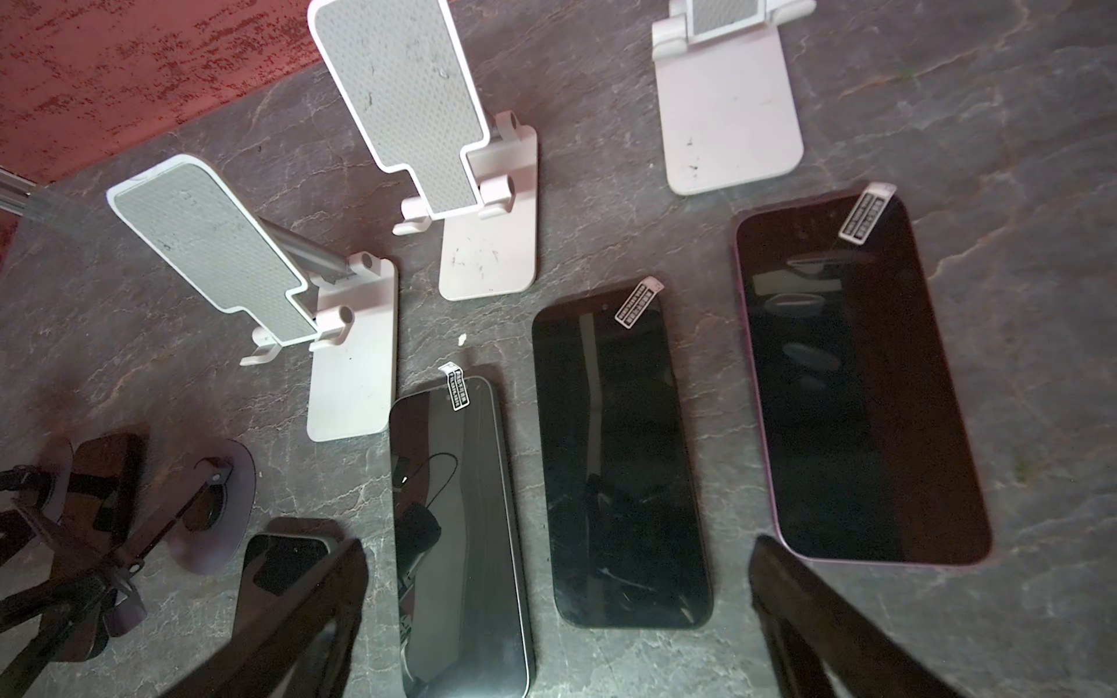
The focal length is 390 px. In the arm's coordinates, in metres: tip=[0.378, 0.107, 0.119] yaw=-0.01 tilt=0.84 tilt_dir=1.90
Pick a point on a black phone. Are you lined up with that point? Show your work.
Black phone: at (630, 575)
Where the gripper would land if lowered straight down: (623, 519)
Gap right in the image ≈ 0.001 m
Gap up in the image ≈ -0.022 m
Image right, in the arm's axes = (cos(yaw), sin(yaw)) = (cos(-0.01), sin(-0.01)) = (1.000, -0.010)
Image up, in the arm's axes = (-sin(yaw), cos(yaw)) = (0.010, 1.000)
Move = gap right × image right + gap up × image up = 0.001 × (1.000, -0.010) + (-0.022) × (0.010, 1.000) = (0.001, -0.022) m
New position = tip + move = (0.378, 0.107) + (0.001, -0.022) = (0.379, 0.085) m
Distance to move = √(0.001² + (-0.022)²) = 0.022 m
Lined up (within 0.02 m)? 0.022 ≥ 0.02, so no
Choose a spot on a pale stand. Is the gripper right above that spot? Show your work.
Pale stand: at (727, 105)
Where the gripper would land if lowered straight down: (623, 519)
Gap right in the image ≈ 0.072 m
Gap up in the image ≈ 0.199 m
Image right, in the arm's axes = (cos(yaw), sin(yaw)) = (cos(-0.01), sin(-0.01)) = (1.000, -0.010)
Image up, in the arm's axes = (-sin(yaw), cos(yaw)) = (0.010, 1.000)
Move = gap right × image right + gap up × image up = 0.072 × (1.000, -0.010) + 0.199 × (0.010, 1.000) = (0.074, 0.198) m
New position = tip + move = (0.378, 0.107) + (0.074, 0.198) = (0.452, 0.305) m
Distance to move = √(0.074² + 0.198²) = 0.211 m
Lined up (within 0.02 m)? 0.211 ≥ 0.02, so no
